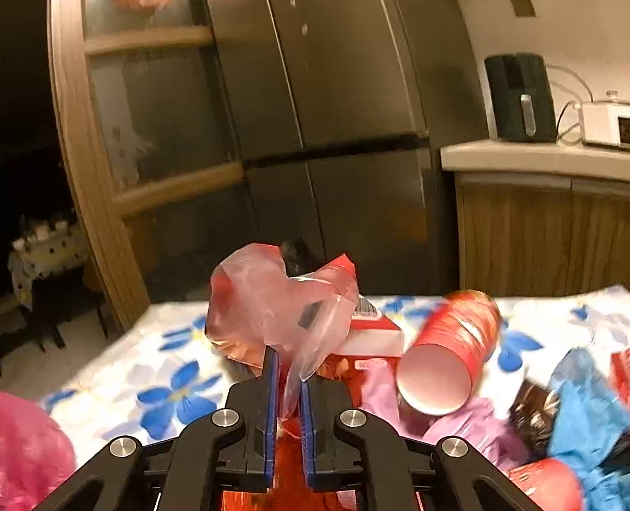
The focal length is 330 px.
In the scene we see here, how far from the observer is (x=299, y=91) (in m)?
0.861

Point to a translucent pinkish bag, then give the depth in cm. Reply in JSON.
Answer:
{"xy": [270, 298], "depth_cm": 12.7}

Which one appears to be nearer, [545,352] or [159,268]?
[545,352]

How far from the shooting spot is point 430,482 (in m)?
0.062

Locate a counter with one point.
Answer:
[561, 158]

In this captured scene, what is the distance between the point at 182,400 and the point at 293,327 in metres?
0.223

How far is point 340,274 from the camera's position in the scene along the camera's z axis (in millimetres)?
144

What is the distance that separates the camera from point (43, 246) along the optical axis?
162.8cm

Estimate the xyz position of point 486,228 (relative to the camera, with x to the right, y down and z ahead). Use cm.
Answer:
(45.1, -7.4, 77.8)

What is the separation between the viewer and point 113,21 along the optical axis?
798 millimetres

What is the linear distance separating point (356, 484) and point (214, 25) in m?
1.373

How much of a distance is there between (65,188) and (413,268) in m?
2.505

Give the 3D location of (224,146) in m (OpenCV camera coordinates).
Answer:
(-0.358, -0.448, 1.250)

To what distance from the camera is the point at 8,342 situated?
5.885ft

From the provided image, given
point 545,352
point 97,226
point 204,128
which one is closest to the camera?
point 545,352

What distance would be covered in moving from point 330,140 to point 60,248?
1914 millimetres

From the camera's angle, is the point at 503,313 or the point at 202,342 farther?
the point at 202,342

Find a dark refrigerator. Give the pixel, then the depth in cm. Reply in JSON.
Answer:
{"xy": [333, 92], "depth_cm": 78.7}

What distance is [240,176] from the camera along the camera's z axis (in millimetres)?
1250

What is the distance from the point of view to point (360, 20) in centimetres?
64.2
